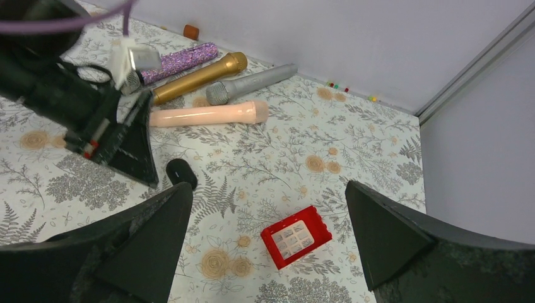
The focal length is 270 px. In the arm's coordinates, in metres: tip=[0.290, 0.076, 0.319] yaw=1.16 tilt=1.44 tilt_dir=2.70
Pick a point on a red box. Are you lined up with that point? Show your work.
Red box: pixel (294, 233)
Spot straight below the gripper: (227, 275)
Error right in the picture ≈ 0.107 m
Error up in the picture ≈ 0.070 m
Picture right, in the arm's axes = (cos(yaw), sin(yaw)) = (cos(1.16), sin(1.16)) = (0.399, 0.917)
Picture up, in the arm's axes = (-sin(yaw), cos(yaw)) = (-0.917, 0.399)
Move = error right * picture right + error up * picture up = 0.107 * (0.399, 0.917) + 0.070 * (-0.917, 0.399) = (-0.021, 0.126) m
New position = tip + move = (0.290, 0.076) + (-0.021, 0.126) = (0.269, 0.202) m
Length of the move = sqrt((-0.021)^2 + 0.126^2) = 0.128 m
Lined up (within 0.02 m)? 0.128 >= 0.02, so no
